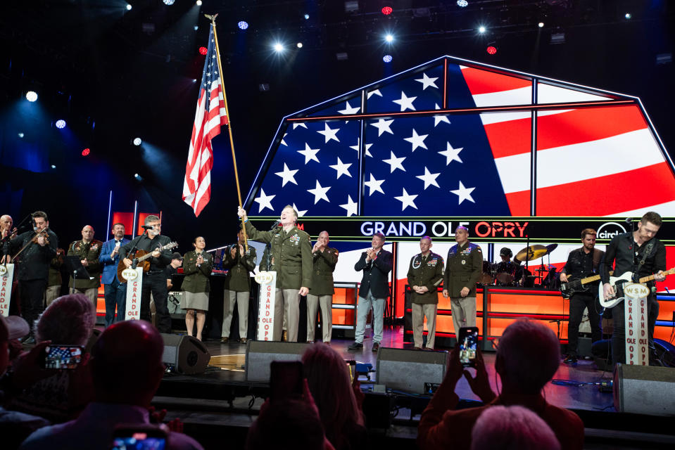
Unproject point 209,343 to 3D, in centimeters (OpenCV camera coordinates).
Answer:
(-203, 188, 855)

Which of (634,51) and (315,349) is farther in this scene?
(634,51)

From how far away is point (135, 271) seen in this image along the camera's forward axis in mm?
7254

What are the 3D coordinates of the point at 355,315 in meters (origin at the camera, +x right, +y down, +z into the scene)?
(0.32, 1.67, 9.97)

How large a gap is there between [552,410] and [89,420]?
155 cm

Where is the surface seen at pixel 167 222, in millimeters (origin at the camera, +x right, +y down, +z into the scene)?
(-4353, -63, 13852)

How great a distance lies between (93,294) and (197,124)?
11.7ft

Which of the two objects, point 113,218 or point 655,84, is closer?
point 655,84

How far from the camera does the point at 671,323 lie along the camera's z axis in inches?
325

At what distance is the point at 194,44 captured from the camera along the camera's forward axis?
12672mm

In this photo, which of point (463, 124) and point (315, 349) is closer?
point (315, 349)

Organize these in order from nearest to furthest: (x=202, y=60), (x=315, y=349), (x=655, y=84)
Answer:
(x=315, y=349), (x=655, y=84), (x=202, y=60)

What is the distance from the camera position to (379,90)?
483 inches

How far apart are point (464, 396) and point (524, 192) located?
719cm

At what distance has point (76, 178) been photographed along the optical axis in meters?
13.7

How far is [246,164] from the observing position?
12.7 m

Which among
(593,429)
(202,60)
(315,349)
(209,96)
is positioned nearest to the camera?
(315,349)

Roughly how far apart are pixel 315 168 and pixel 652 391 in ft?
30.1

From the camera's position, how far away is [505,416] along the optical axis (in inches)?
50.8

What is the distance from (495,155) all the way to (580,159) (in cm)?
166

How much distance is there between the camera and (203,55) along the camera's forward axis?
1273cm

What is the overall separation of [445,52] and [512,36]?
140 cm

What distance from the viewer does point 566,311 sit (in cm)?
834
